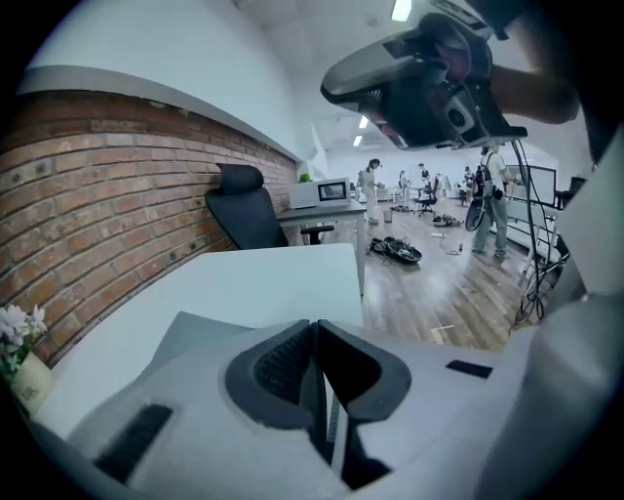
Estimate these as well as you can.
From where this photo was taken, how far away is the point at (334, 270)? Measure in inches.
11.8 inches
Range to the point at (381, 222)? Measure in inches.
136.6 inches
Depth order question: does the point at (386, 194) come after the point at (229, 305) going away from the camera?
Yes
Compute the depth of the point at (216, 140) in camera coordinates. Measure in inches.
26.3 inches
